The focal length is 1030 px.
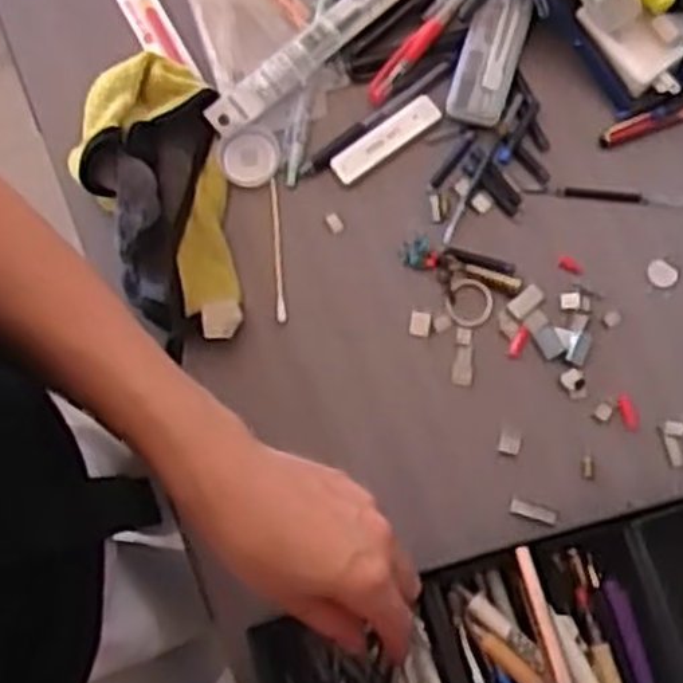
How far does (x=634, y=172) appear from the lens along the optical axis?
668mm

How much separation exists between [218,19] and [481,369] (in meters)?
0.291

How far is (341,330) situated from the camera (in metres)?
0.654

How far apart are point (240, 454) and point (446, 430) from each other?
20.6 cm

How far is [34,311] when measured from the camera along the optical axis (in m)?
0.448

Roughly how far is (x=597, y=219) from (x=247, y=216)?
227 millimetres

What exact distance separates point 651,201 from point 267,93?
0.258 m

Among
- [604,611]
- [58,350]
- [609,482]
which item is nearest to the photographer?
[58,350]

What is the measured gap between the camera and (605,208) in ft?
2.184

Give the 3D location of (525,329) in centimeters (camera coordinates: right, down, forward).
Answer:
(11.6, -0.8, 65.5)

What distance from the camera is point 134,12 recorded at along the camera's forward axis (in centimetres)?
69.5

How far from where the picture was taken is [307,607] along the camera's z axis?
49.4 centimetres

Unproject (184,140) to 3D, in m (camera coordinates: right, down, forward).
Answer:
(-0.099, -0.127, 0.649)

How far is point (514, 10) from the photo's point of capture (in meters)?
0.661

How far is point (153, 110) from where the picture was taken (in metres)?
0.648

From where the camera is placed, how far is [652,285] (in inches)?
25.88

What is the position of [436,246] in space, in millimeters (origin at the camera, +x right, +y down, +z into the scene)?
(61, -61, 661)

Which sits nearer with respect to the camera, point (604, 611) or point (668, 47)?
point (604, 611)

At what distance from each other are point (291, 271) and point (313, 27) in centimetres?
16.0

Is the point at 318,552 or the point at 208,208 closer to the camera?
the point at 318,552

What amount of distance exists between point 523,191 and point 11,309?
351 millimetres

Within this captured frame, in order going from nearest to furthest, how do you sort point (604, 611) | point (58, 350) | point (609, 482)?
point (58, 350)
point (604, 611)
point (609, 482)

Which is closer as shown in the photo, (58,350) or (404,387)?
(58,350)
